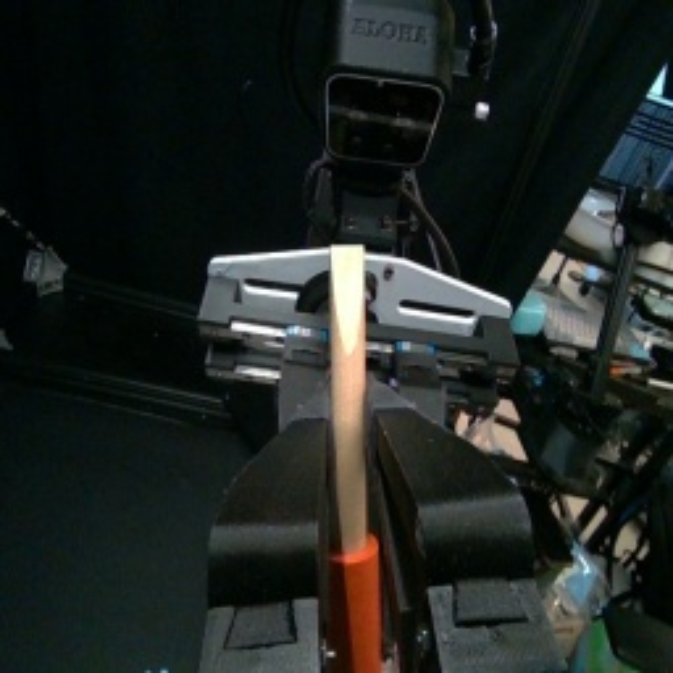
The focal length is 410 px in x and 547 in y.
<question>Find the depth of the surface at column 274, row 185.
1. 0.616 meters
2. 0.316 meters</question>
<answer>1. 0.616 meters</answer>
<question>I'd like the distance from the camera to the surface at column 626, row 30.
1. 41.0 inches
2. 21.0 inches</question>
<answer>2. 21.0 inches</answer>
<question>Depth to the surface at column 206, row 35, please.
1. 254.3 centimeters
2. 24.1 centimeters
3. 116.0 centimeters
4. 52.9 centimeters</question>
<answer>4. 52.9 centimeters</answer>
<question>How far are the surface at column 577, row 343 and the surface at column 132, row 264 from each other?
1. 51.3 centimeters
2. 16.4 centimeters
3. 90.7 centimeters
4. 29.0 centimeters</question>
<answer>3. 90.7 centimeters</answer>
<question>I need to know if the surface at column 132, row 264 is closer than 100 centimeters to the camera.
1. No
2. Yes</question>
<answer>2. Yes</answer>
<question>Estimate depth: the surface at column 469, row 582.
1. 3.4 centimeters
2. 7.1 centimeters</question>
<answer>2. 7.1 centimeters</answer>
